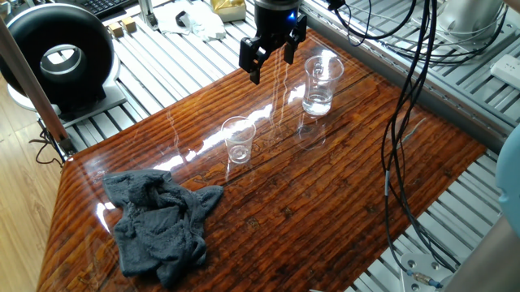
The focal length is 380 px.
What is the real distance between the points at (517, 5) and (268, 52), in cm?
39.0
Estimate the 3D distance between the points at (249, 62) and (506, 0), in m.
0.391
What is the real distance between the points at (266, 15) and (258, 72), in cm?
11.7
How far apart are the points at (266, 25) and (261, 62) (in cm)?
7.4
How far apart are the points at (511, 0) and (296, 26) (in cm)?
40.3
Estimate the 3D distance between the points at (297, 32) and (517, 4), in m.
0.425
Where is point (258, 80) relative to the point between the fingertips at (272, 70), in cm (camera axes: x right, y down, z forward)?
-2.7, 2.4, -3.0
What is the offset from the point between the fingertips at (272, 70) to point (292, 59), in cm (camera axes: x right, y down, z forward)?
4.1, -2.4, 0.5
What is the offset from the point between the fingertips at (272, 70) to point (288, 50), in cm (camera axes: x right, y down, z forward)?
3.2, -3.9, -0.3
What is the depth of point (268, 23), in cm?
61.8
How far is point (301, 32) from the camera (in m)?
0.707
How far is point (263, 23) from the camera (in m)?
0.624
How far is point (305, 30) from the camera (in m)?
0.711
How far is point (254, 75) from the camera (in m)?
0.702
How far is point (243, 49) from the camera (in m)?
0.651
